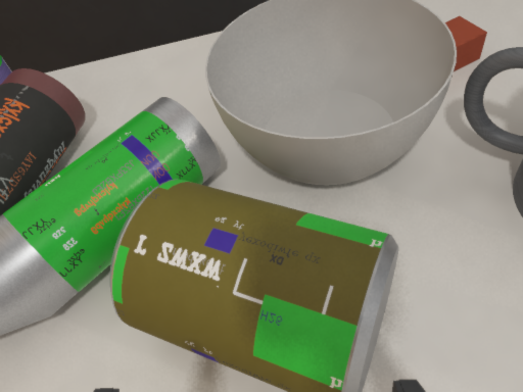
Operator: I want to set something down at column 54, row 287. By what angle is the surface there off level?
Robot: 81 deg.
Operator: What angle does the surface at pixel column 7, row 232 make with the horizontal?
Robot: 4 deg.
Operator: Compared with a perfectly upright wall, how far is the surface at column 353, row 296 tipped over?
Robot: 76 deg.
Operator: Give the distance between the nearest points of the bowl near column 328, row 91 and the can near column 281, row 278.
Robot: 2.7 cm.
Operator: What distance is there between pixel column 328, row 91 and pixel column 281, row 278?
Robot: 19.5 cm.
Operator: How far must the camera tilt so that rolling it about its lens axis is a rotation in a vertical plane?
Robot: 52 deg.
